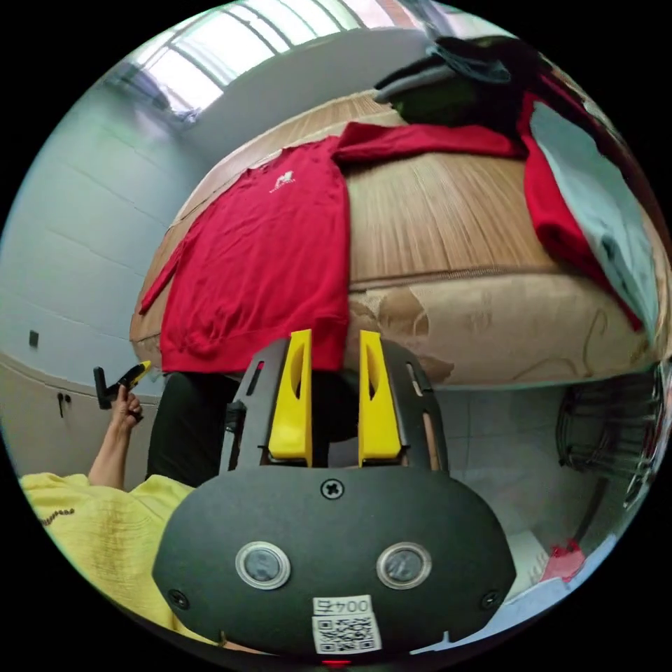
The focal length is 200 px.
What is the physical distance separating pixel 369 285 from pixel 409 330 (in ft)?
0.235

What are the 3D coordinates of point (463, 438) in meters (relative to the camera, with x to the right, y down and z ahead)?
(0.460, 0.353, 0.580)

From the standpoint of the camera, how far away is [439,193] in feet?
0.717

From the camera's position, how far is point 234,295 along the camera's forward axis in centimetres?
31.4

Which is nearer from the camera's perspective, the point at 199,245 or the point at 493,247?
the point at 493,247

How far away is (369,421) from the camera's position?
70 millimetres

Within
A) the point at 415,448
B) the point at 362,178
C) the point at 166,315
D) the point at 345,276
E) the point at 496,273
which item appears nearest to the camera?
the point at 415,448

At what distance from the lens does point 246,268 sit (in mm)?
325

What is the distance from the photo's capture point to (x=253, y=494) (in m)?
0.042

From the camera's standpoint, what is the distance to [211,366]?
31.6 centimetres

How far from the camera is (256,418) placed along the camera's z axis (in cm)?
6.9

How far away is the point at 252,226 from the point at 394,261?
1.117 ft

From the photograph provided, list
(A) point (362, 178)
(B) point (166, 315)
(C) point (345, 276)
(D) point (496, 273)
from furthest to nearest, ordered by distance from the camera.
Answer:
(B) point (166, 315), (A) point (362, 178), (C) point (345, 276), (D) point (496, 273)

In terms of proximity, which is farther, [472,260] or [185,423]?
[185,423]

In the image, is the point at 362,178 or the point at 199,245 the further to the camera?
the point at 199,245

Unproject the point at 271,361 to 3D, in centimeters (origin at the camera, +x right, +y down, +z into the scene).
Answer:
(-3.3, 1.0, 9.3)

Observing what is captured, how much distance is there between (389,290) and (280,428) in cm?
19.1

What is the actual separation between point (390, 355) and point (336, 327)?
0.135 meters

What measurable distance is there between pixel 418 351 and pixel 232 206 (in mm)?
647

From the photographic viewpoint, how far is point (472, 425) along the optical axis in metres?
0.581

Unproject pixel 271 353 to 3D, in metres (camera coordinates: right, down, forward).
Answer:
(-0.034, 0.006, 0.097)

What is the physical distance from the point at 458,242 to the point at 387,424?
0.231 meters

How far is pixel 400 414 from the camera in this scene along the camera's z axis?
7.1 centimetres
